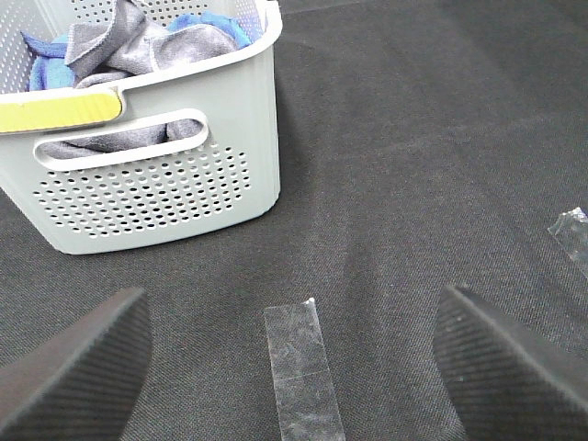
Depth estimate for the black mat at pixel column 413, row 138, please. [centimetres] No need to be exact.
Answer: That's 52 cm.
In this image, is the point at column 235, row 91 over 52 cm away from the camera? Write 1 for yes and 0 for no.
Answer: 0
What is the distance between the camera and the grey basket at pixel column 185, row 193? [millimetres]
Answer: 388 mm, roughly.
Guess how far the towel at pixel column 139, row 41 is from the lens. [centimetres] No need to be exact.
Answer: I'd estimate 46 cm.
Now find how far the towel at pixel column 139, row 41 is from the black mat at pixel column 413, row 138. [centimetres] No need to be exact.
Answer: Around 31 cm.
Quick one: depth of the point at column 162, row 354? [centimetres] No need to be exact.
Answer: Somewhere near 37 cm.
